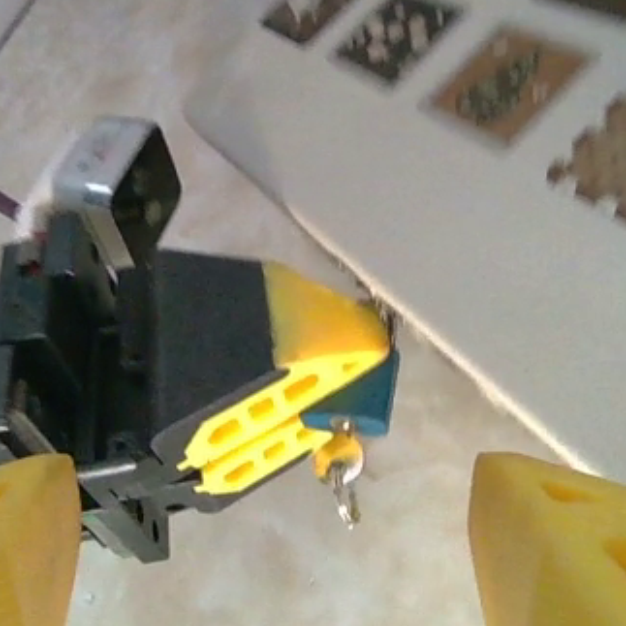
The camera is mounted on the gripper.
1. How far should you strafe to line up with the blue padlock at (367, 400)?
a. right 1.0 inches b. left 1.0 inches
a. right 1.0 inches
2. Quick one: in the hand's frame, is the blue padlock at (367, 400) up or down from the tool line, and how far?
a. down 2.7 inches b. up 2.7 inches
a. down 2.7 inches
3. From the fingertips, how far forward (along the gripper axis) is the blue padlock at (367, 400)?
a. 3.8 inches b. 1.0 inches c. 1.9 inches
a. 3.8 inches
